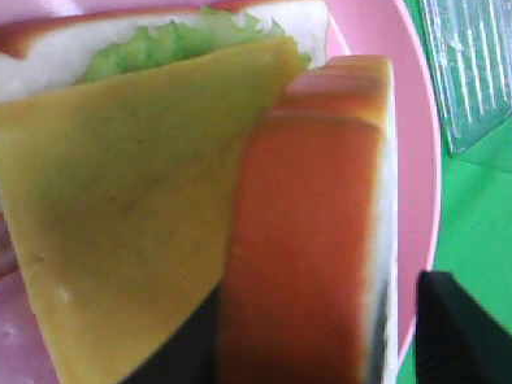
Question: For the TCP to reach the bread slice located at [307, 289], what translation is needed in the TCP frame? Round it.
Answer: 0 cm to the left, 3 cm up and 4 cm back

